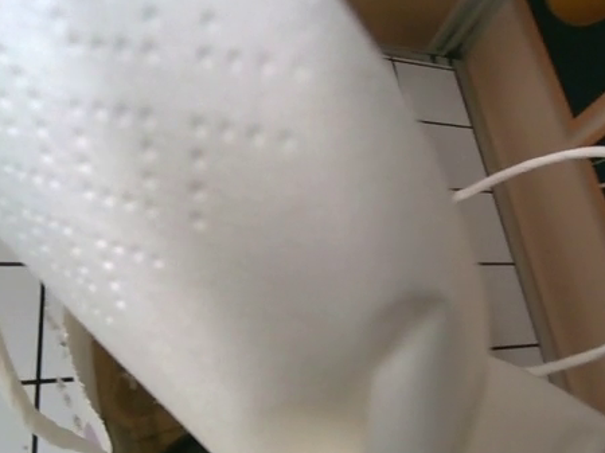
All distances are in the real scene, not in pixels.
Straight-line distance, the point at x=379, y=225 to the point at x=386, y=45? No need to be exact. Say it as you would aloud. Answer: Seventy-six centimetres.
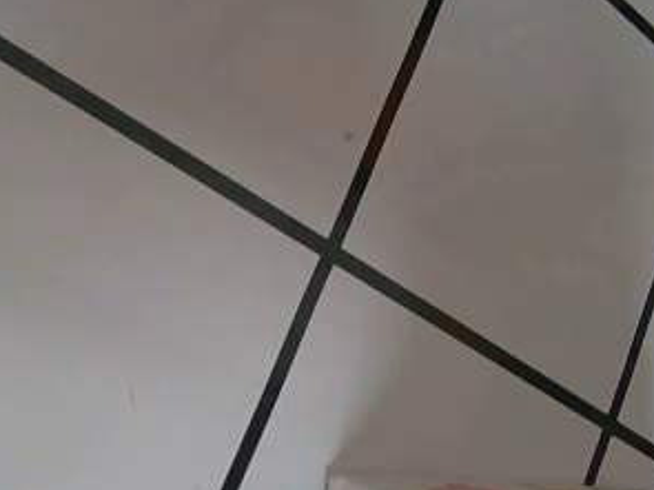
Straight-line distance, the point at x=442, y=123 to the point at x=1, y=138? No need to be exact. Say it as you would aloud. Answer: Ten centimetres.
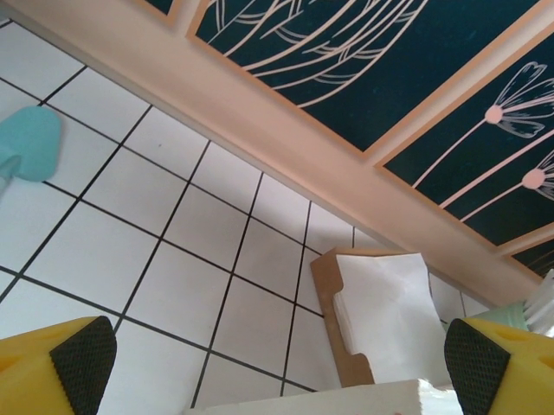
Straight-line distance, the point at x=217, y=279 to the point at x=87, y=120? No need to be exact. Say it as you would aloud. Answer: Twenty-six centimetres.
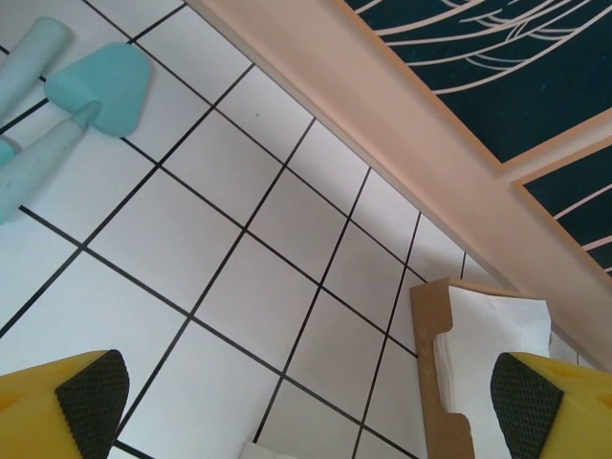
Straight-line distance, the point at x=57, y=58 to the point at x=158, y=122? No need to be exact. Say it as you would aloud. Answer: Ten centimetres.
